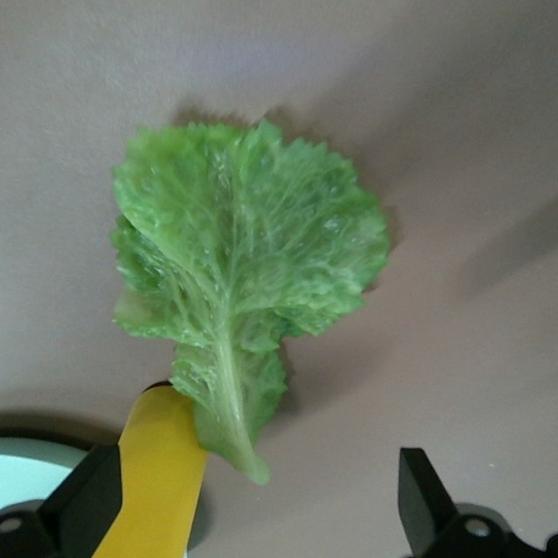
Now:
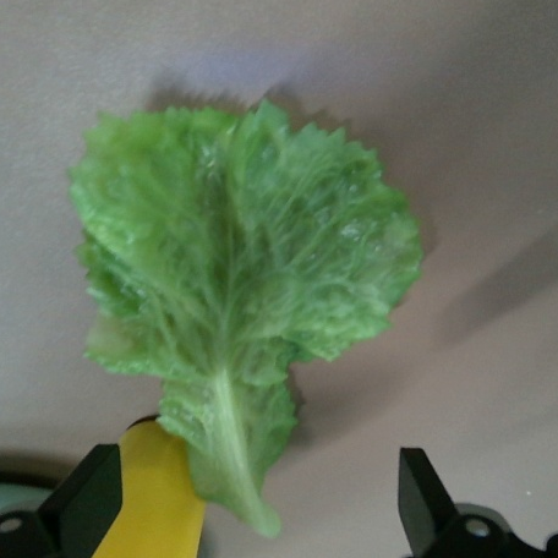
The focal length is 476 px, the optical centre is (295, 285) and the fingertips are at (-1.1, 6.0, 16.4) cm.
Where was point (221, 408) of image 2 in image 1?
[222, 369]
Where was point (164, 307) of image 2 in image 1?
[179, 284]
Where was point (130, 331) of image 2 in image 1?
[150, 303]
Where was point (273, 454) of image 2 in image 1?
[266, 415]
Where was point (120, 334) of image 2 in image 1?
[142, 305]
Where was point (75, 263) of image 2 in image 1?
[108, 245]
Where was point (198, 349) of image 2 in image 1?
[206, 318]
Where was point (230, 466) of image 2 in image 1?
[229, 419]
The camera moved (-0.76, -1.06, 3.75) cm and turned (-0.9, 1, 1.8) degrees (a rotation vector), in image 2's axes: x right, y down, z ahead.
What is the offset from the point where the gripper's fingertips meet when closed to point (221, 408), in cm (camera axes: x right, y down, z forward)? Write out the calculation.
In image 1: (222, 369)
Lens distortion: small
Corrected for the turn = (222, 369) rotated by (0.9, -1, -1.8) degrees = (216, 364)
Parallax in y = 364 - 408 = -44 px
Pixels from centre = 364 - 285 = 79 px
Depth = (focal length · move down - pixels from centre · move ahead) / parallax = (476 · (-1.06) - 79 · 3.75) / (-44) = (-504.56 - 296.25) / (-44) = -800.81 / (-44) = 18.2 cm
Right of the camera = (x - centre x) · depth / focal length = (221 - 295) · 18.2 / 476 = -2.8 cm
Down from the camera = (y - centre y) · depth / focal length = (408 - 285) · 18.2 / 476 = 4.7 cm
From the fingertips = (right, down, depth) - fingertips = (-2.8, 4.7, 18.2) - (-1.1, 6.0, 16.4) = (-1.7, -1.3, 1.8) cm
Between the fingers? no
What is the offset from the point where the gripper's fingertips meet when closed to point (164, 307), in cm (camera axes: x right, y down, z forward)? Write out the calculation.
In image 1: (179, 284)
Lens distortion: small
Corrected for the turn = (179, 284) rotated by (0.9, -1, -1.8) degrees = (170, 280)
Parallax in y = 280 - 307 = -27 px
Pixels from centre = 280 - 285 = -5 px
Depth = (focal length · move down - pixels from centre · move ahead) / parallax = (476 · (-1.06) - (-5) · 3.75) / (-27) = (-504.56 - (-18.75)) / (-27) = -485.81 / (-27) = 18.0 cm
Right of the camera = (x - centre x) · depth / focal length = (164 - 295) · 18.0 / 476 = -5.0 cm
Down from the camera = (y - centre y) · depth / focal length = (307 - 285) · 18.0 / 476 = 0.8 cm
From the fingertips = (right, down, depth) - fingertips = (-5.0, 0.8, 18.0) - (-1.1, 6.0, 16.4) = (-3.9, -5.2, 1.6) cm
Between the fingers? no
